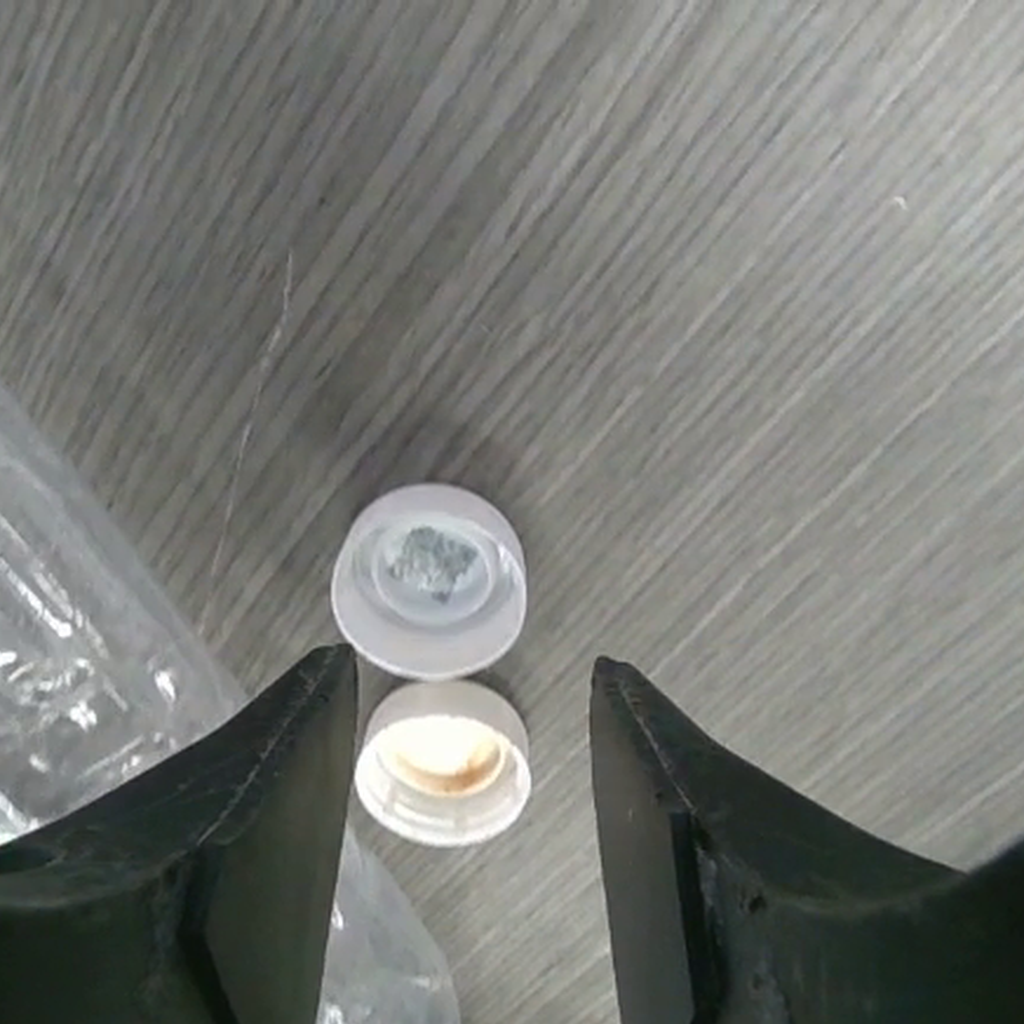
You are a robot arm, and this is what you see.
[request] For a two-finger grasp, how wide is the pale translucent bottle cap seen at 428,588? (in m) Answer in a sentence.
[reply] To fit around the pale translucent bottle cap seen at 428,588, the fingers should spread 0.030 m.
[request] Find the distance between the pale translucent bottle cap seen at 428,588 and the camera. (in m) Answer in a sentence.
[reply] The pale translucent bottle cap seen at 428,588 sits 0.163 m from the camera.
